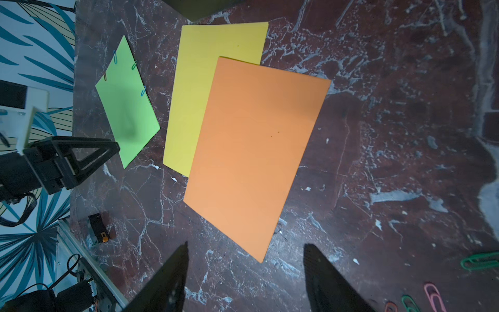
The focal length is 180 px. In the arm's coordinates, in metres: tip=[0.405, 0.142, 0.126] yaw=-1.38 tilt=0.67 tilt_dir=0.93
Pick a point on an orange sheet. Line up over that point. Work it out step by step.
Orange sheet: pixel (253, 151)
Spot straight below the gripper: (294, 204)
Gap right in the picture ~ -0.049 m
Gap up in the picture ~ 0.056 m
Picture right, in the arm's axes = (cos(yaw), sin(yaw)) = (cos(-1.38), sin(-1.38)) = (0.190, -0.982)
Picture up, in the arm's axes = (-sin(yaw), cos(yaw)) = (0.982, 0.190)
Move = gap right * picture right + gap up * picture up = -0.049 * (0.190, -0.982) + 0.056 * (0.982, 0.190) = (0.046, 0.059) m
Target = tip + move = (0.405, 0.142) + (0.046, 0.059) = (0.451, 0.201) m
Distance to move = sqrt(0.046**2 + 0.059**2) = 0.075 m
Lined up before the move (within 0.02 m)? 0.075 >= 0.02, so no
